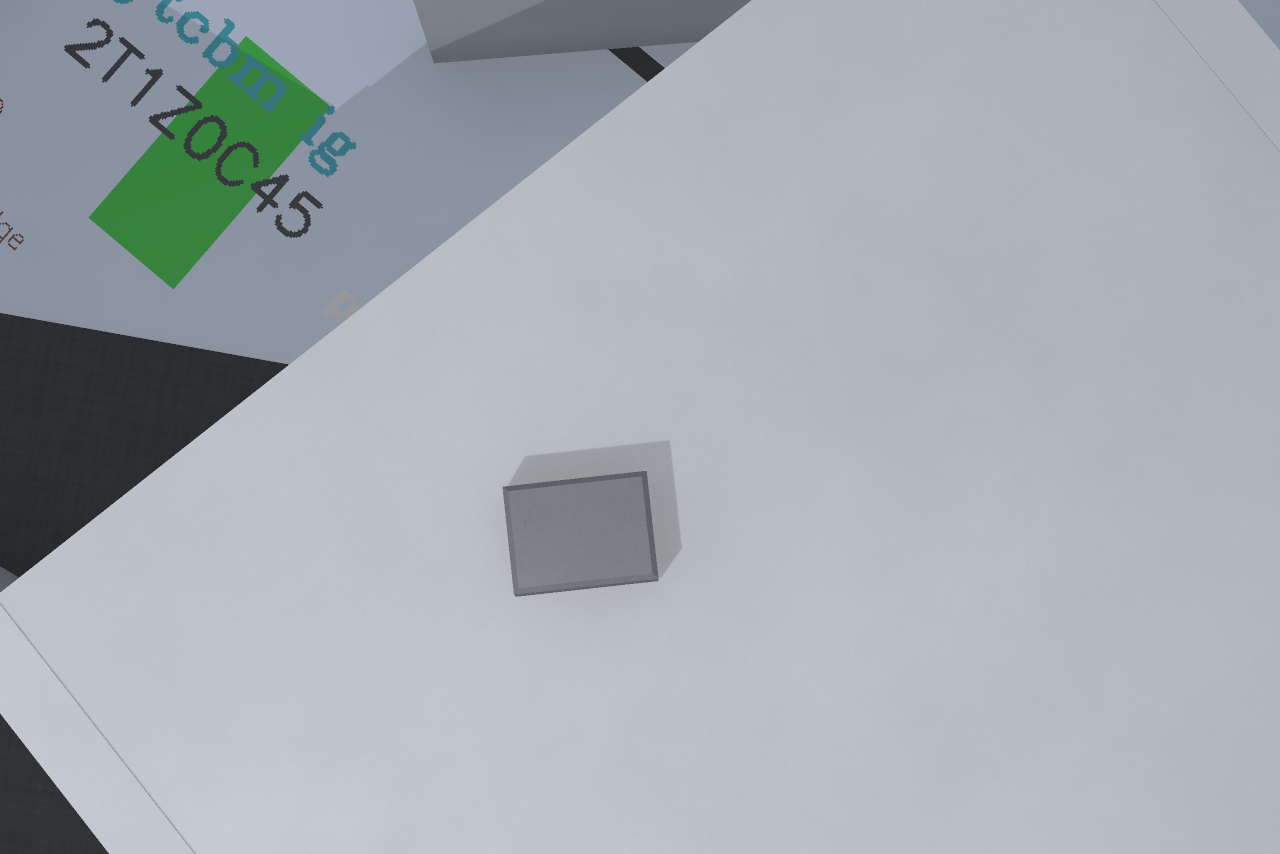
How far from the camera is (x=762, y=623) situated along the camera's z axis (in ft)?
2.57

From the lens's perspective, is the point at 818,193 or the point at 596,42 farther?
the point at 596,42

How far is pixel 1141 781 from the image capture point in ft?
2.56

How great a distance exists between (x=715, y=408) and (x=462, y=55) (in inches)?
11.66

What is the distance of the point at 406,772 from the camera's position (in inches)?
30.77

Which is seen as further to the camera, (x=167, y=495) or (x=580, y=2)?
(x=580, y=2)

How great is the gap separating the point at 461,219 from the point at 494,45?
57mm

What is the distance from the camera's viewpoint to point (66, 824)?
1.04 metres

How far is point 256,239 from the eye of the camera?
1.06 m

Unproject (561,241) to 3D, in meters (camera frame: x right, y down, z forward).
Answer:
(-0.019, -0.044, 0.794)

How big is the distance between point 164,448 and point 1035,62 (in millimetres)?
365

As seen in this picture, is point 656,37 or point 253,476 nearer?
point 253,476

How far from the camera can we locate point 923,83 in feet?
2.62

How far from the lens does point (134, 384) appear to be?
1.05 metres

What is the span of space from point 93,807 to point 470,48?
343 millimetres

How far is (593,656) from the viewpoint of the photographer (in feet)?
2.57

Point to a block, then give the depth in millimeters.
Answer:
[580,533], 774 millimeters

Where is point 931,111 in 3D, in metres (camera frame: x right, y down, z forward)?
(0.069, -0.075, 0.796)
